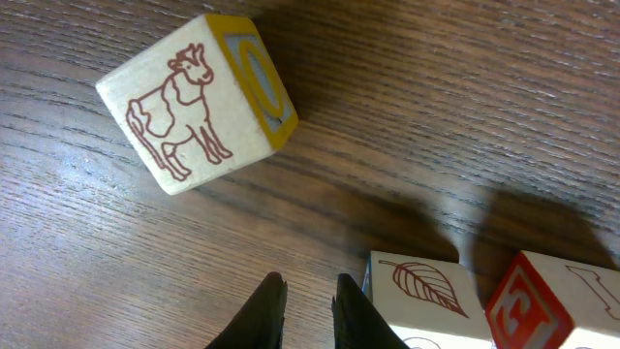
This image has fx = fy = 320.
- which nearer the cow block at 179,107 or the red-faced block at 529,310: cow block
- object width the cow block at 179,107 (centimetres): 4.0
- the leaf block at 421,285 observed depth (centimetres): 9.3
